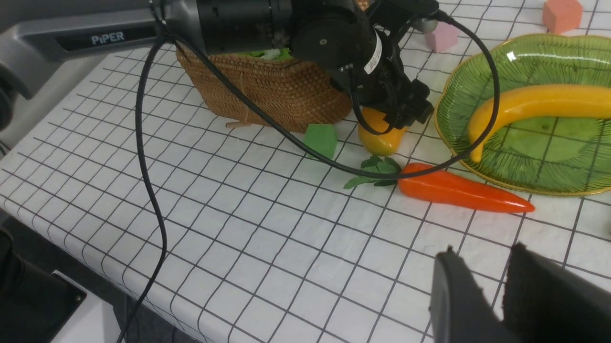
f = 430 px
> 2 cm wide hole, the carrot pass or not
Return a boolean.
false
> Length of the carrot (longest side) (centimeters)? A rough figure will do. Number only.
14
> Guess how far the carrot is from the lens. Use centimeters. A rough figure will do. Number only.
48
